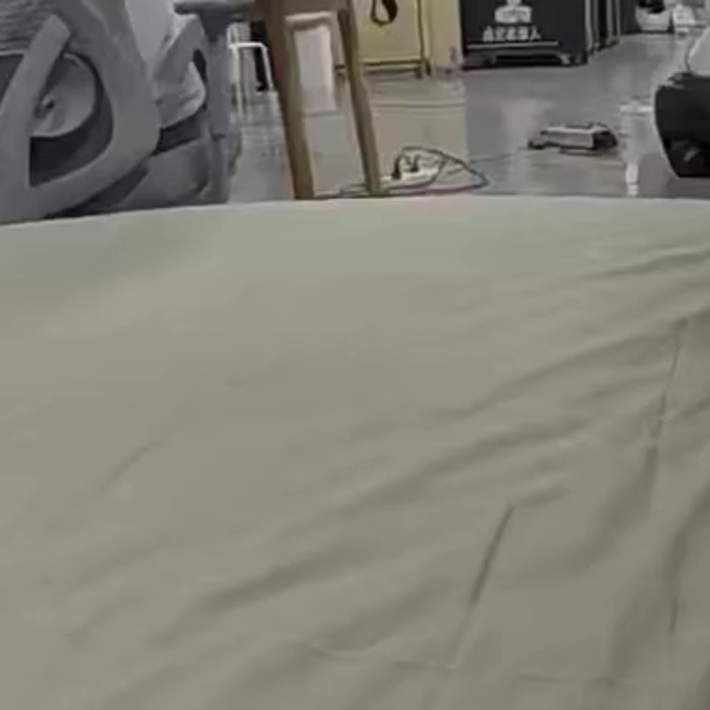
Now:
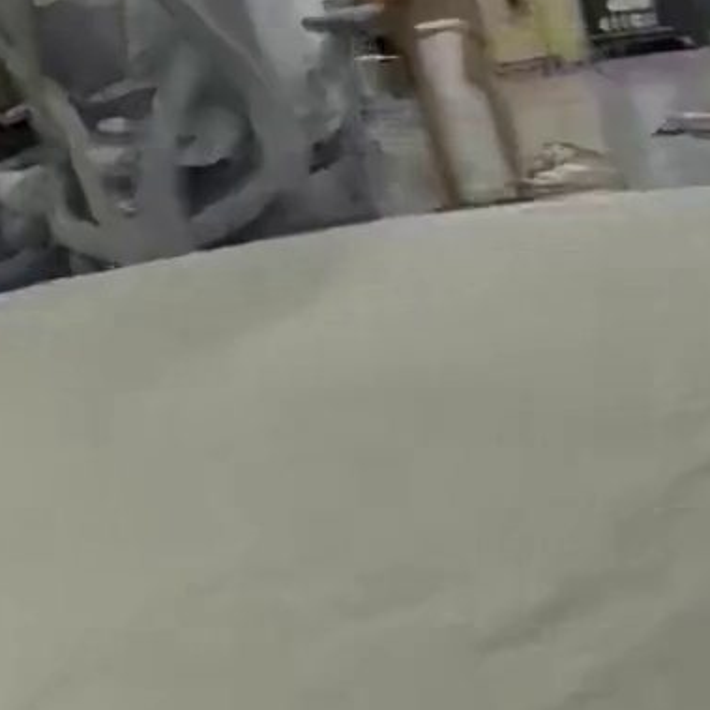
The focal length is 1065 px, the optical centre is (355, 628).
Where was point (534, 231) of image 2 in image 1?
[376, 226]
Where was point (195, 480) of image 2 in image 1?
out of view
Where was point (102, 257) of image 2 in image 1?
out of view
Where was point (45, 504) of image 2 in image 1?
out of view
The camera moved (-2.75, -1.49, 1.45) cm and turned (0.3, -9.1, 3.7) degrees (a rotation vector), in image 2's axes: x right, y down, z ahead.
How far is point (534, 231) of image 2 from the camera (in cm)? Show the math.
Same point in image 1: (376, 226)
Lens distortion: too large to triangulate
Depth ≈ 97.1 cm
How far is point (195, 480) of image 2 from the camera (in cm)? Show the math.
Same point in image 1: out of view, so can't triangulate
Depth ≈ 60.3 cm
